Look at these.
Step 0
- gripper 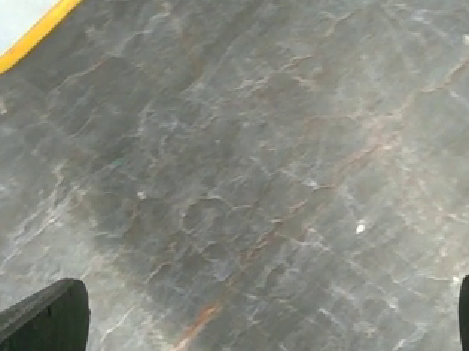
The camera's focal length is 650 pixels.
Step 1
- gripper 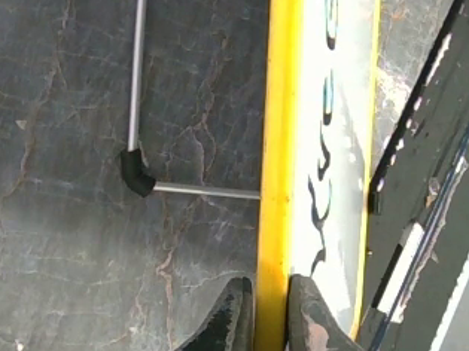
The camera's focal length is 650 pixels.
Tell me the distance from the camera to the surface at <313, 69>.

Somewhere near 5.5 inches.

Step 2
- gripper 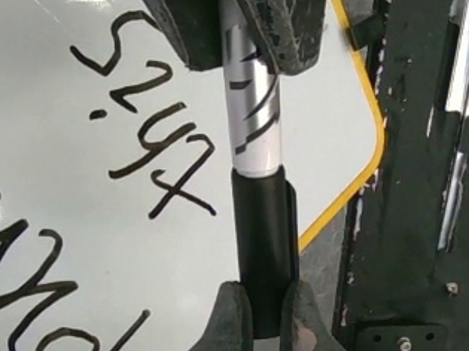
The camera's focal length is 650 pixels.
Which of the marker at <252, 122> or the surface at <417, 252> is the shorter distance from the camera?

The marker at <252, 122>, by the look of it.

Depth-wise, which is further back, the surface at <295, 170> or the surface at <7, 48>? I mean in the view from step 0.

The surface at <295, 170> is further away.

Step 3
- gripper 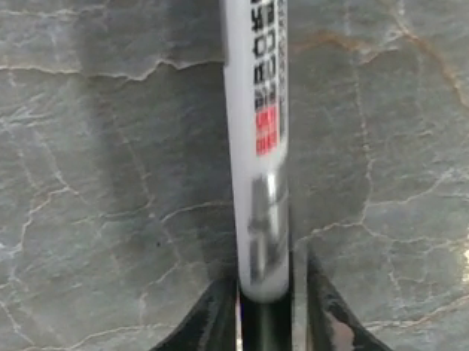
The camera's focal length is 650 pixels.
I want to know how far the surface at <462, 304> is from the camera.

5.9 inches or so.

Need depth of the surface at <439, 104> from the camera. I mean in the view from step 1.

About 18.3 inches from the camera.

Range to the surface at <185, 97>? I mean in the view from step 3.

Close to 4.8 inches.

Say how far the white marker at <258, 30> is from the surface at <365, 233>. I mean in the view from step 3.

I'd say 2.2 inches.

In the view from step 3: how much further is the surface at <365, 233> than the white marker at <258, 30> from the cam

1.3 inches, approximately.

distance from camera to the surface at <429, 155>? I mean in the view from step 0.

It's 12.4 inches away.

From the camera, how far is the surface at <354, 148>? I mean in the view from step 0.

Roughly 12.2 inches.

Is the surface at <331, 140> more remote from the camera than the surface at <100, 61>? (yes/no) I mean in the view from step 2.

yes

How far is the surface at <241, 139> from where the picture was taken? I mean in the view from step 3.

Looks like 4.6 inches.

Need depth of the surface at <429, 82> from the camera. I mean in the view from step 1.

18.0 inches.

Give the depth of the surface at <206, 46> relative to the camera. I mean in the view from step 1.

Depth: 14.1 inches.

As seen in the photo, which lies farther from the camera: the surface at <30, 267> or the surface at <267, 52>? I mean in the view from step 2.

The surface at <30, 267>, I'd say.

